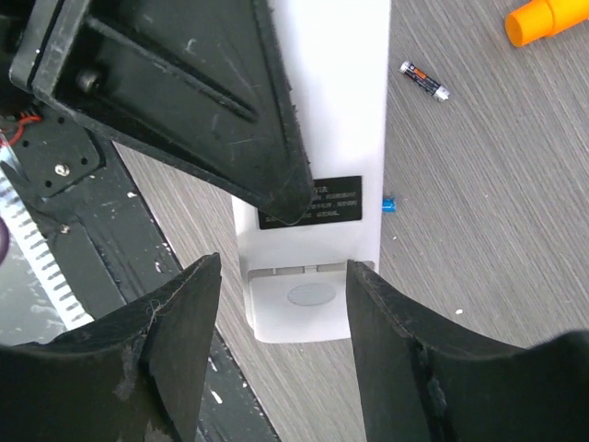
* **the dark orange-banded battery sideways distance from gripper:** right 11 centimetres
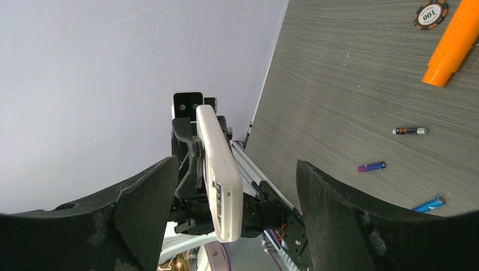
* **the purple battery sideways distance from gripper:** right 22 centimetres
